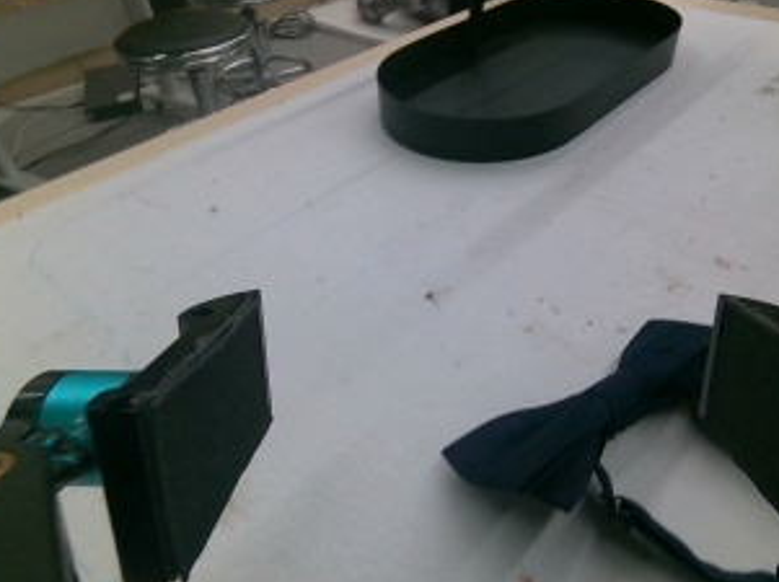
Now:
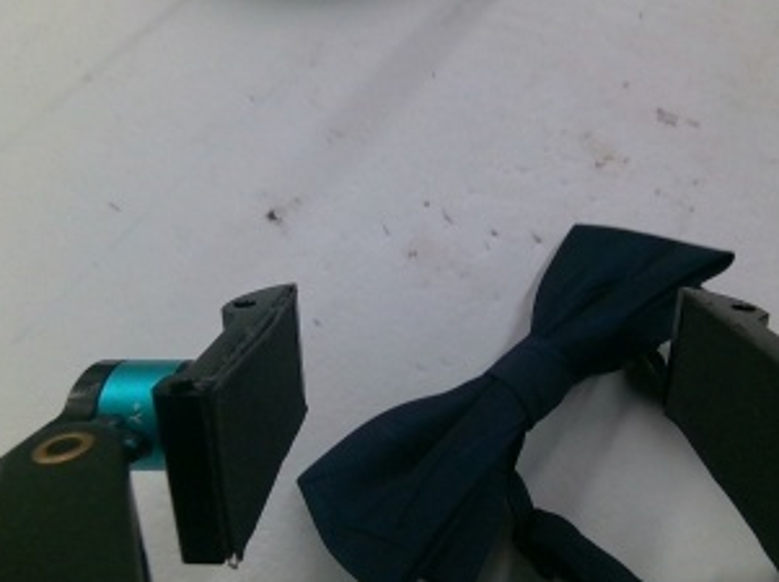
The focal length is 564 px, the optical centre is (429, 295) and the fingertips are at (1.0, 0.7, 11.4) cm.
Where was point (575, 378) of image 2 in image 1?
[648, 405]
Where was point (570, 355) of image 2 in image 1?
[644, 382]
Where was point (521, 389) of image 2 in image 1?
[610, 397]
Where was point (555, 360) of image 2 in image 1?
[633, 383]
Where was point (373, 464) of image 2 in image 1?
[500, 437]
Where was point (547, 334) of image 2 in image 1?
[628, 367]
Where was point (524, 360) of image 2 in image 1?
[612, 380]
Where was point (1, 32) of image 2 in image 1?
[256, 175]
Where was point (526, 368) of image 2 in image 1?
[614, 386]
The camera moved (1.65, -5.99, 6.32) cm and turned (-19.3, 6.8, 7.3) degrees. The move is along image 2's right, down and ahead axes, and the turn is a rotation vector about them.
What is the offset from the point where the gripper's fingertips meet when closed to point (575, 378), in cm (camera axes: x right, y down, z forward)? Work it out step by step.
Match in image 1: (648, 405)
Lens distortion: small
Corrected for the turn = (648, 405) rotated by (19.3, -6.8, -7.3) degrees = (573, 189)
Disparity in y = 189 - 378 = -189 px
Pixels from centre = 189 - 295 = -106 px
Depth = (focal length * move down - pixels from centre * move ahead) / disparity = (564 * (-5.99) - (-106) * 6.32) / (-189) = (-3378.36 - (-669.92)) / (-189) = -2708.44 / (-189) = 14.3 cm
Right of the camera = (x - centre x) * depth / focal length = (575 - 429) * 14.3 / 564 = 3.7 cm
Down from the camera = (y - centre y) * depth / focal length = (378 - 295) * 14.3 / 564 = 2.1 cm
From the fingertips = (right, down, depth) - fingertips = (3.7, 2.1, 14.3) - (1.0, 0.7, 11.4) = (2.7, 1.4, 2.9) cm
Between the fingers? no
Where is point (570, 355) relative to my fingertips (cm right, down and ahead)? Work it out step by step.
Match in image 1: (644, 382)
Lens distortion: small
Corrected for the turn = (644, 382) rotated by (19.3, -6.8, -7.3) degrees = (569, 167)
Disparity in y = 167 - 355 = -188 px
Pixels from centre = 167 - 295 = -128 px
Depth = (focal length * move down - pixels from centre * move ahead) / disparity = (564 * (-5.99) - (-128) * 6.32) / (-188) = (-3378.36 - (-808.96)) / (-188) = -2569.4 / (-188) = 13.7 cm
Right of the camera = (x - centre x) * depth / focal length = (570 - 429) * 13.7 / 564 = 3.4 cm
Down from the camera = (y - centre y) * depth / focal length = (355 - 295) * 13.7 / 564 = 1.5 cm
From the fingertips = (right, down, depth) - fingertips = (3.4, 1.5, 13.7) - (1.0, 0.7, 11.4) = (2.4, 0.8, 2.3) cm
Between the fingers? no
